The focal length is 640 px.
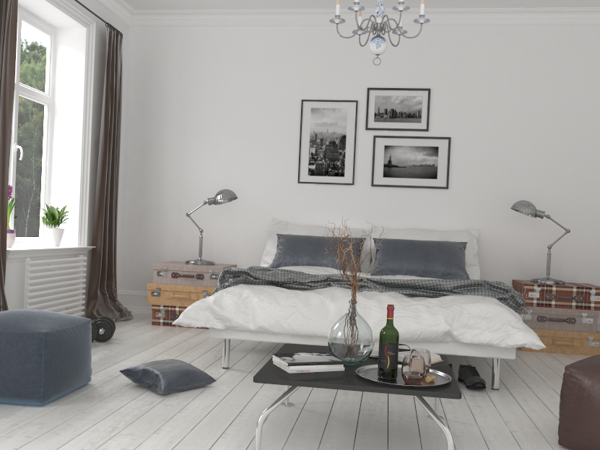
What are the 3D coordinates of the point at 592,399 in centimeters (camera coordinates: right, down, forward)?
(123, 73, 269)

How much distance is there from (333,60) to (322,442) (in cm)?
431

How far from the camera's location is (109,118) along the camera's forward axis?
5850mm

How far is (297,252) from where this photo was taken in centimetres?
558

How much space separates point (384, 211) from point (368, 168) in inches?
17.4

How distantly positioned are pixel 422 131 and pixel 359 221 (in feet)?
3.40

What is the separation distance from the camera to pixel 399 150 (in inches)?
241

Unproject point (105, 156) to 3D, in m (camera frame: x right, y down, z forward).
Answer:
(-1.78, -0.62, 5.83)

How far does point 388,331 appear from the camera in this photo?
8.56 feet

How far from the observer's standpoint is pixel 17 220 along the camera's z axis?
17.4ft

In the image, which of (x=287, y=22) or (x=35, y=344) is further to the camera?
(x=287, y=22)

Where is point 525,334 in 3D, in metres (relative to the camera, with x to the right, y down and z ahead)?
(1.27, 0.62, 3.61)

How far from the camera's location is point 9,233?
4779 millimetres

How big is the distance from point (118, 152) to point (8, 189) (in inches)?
57.4

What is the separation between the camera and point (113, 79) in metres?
5.92

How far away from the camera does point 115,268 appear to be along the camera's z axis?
20.2 ft

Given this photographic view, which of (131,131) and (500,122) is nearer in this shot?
(500,122)

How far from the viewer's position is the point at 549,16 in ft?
19.4

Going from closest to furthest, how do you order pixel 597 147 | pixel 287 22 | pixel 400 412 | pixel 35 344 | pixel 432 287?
pixel 35 344 < pixel 400 412 < pixel 432 287 < pixel 597 147 < pixel 287 22

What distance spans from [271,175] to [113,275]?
1776mm

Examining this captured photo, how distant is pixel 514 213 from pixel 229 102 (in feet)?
9.62

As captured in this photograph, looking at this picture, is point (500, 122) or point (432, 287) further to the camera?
point (500, 122)

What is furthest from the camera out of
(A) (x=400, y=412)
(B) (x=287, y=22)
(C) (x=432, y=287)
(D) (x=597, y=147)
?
(B) (x=287, y=22)
